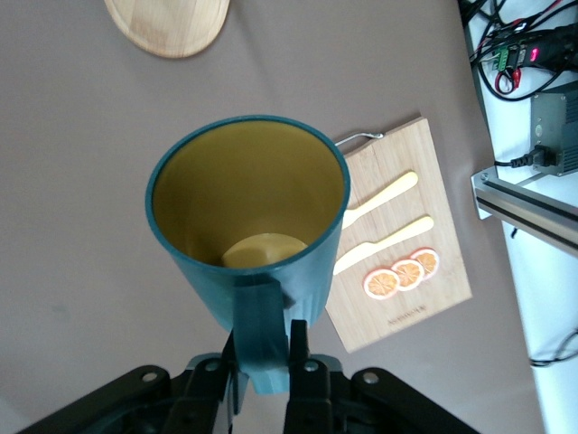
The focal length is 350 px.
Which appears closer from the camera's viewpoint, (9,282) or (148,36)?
(148,36)

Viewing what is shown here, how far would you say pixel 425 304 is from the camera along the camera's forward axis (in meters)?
0.60

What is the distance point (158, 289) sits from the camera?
0.53 metres

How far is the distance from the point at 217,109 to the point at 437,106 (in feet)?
1.00

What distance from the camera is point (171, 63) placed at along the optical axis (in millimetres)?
424

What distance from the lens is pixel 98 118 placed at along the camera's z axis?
1.423 feet

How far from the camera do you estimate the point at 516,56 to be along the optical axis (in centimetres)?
46.2

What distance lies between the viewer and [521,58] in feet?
1.52

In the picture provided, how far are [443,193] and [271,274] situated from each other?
48.2 centimetres

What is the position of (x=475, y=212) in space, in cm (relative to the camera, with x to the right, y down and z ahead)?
(29.8, -1.3, 56.5)

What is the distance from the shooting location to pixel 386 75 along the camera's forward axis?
1.534 ft

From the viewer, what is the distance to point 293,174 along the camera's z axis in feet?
0.55

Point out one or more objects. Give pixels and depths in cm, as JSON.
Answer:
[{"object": "cup", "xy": [248, 217], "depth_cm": 19.3}]

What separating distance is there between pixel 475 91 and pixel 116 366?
2.287 ft

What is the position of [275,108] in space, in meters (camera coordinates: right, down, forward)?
(-0.021, -0.148, 0.462)

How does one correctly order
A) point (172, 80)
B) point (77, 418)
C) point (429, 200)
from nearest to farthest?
point (77, 418) → point (172, 80) → point (429, 200)

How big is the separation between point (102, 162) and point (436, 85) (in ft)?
1.51

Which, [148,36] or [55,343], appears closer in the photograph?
[148,36]
